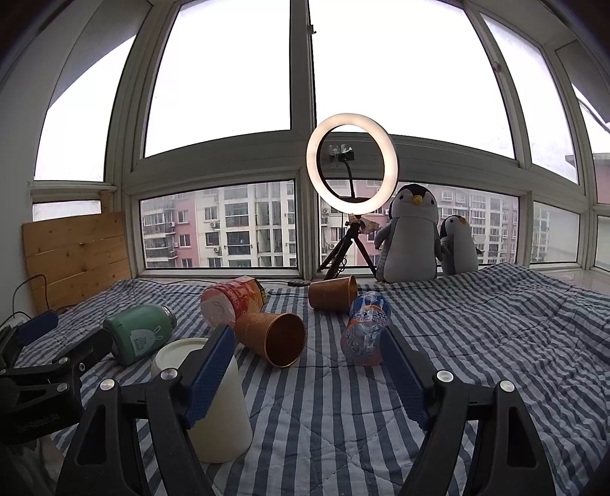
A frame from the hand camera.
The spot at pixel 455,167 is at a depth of 58.6 cm.
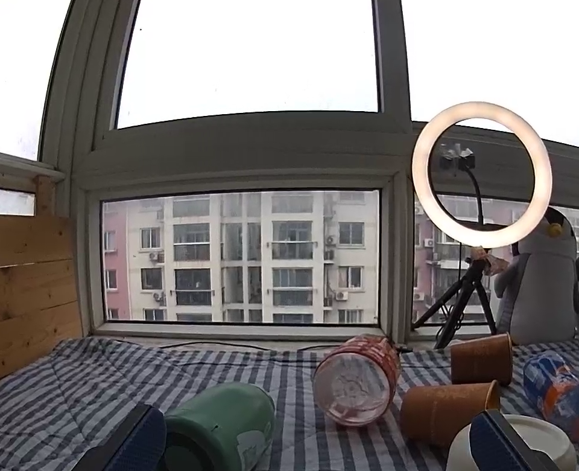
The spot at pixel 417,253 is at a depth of 71.9 cm.
